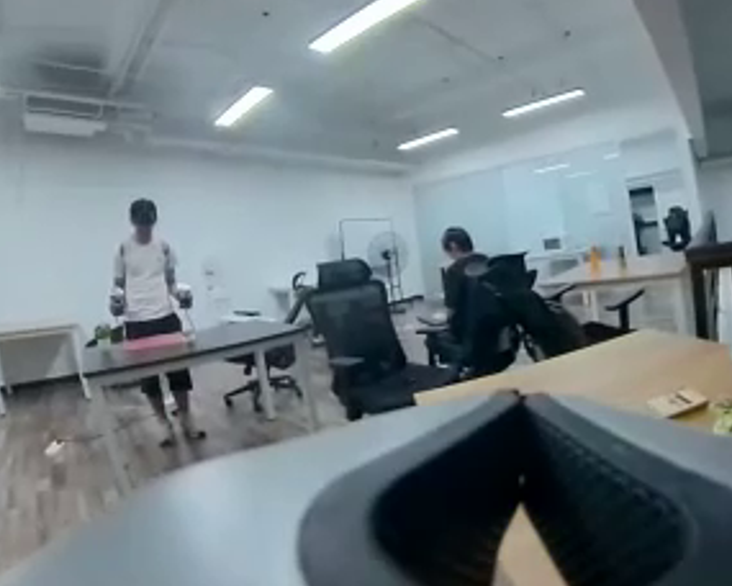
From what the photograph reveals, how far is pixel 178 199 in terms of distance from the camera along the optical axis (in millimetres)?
5039

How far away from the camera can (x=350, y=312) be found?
229.4 centimetres

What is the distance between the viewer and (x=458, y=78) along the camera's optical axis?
4.87 meters

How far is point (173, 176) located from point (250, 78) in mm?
1547

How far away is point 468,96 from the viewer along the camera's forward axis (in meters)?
5.44

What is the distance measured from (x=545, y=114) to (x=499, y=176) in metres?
1.20

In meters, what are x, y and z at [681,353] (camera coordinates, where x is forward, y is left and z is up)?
(0.802, -0.792, -0.208)

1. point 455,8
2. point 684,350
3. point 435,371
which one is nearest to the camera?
point 684,350

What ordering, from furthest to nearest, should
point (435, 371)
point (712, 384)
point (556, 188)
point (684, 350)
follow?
point (556, 188), point (435, 371), point (684, 350), point (712, 384)

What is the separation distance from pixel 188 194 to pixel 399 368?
4042 mm

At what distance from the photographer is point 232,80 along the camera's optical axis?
4677 mm

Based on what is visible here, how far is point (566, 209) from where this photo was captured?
16.143 feet

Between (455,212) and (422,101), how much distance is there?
1876 millimetres

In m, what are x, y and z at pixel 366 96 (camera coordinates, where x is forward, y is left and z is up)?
(5.418, 0.146, 2.850)

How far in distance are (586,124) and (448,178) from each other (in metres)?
2.35

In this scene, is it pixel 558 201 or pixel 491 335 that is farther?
pixel 558 201

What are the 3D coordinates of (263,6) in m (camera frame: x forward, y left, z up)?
(3.221, 1.178, 2.567)

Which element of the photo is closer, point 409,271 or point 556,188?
point 556,188

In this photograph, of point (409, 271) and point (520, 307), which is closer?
point (520, 307)

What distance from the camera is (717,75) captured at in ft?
11.07

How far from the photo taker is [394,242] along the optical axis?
21.020 ft

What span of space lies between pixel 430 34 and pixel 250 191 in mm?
3200

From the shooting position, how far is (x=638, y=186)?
4567 millimetres
